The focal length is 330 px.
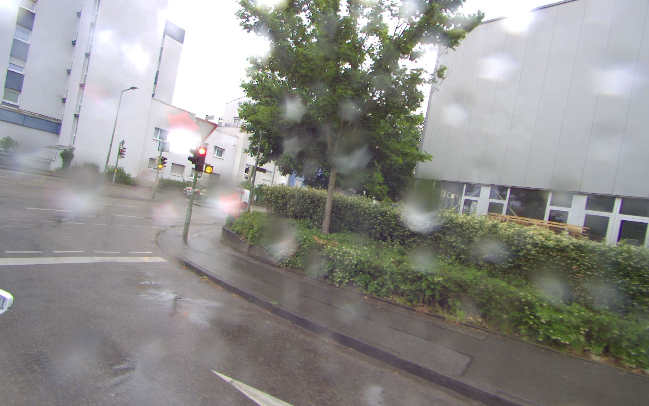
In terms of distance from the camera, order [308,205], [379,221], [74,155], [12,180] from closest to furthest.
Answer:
[379,221] → [308,205] → [12,180] → [74,155]

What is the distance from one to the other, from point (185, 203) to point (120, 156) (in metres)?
9.13

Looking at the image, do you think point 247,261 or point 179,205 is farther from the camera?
point 179,205

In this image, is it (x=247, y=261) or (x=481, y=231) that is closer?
(x=481, y=231)

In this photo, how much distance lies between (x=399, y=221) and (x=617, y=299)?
4.12m

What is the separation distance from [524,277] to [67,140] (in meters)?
38.5

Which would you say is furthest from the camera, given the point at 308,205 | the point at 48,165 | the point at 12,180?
the point at 48,165

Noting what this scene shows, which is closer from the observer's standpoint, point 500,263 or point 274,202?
point 500,263

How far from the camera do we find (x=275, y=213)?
12345 millimetres

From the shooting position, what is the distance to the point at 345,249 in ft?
23.3

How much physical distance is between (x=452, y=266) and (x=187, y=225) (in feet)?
44.0

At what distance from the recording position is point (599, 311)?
16.0ft

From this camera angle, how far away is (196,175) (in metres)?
41.7

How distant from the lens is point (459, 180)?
1674 cm

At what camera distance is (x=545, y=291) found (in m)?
5.64

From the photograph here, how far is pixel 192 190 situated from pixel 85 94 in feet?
40.1

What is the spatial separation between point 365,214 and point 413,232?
5.48 feet

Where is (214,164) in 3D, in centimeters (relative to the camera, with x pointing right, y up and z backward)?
(-1443, 595, -4331)

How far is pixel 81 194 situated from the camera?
66.3 ft

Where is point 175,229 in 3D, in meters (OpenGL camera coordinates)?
(-5.95, -0.65, -13.21)

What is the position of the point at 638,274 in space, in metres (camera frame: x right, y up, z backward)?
(4.50, -0.86, -4.80)

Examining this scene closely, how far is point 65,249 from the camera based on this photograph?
278 inches

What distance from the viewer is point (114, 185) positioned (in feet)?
97.1
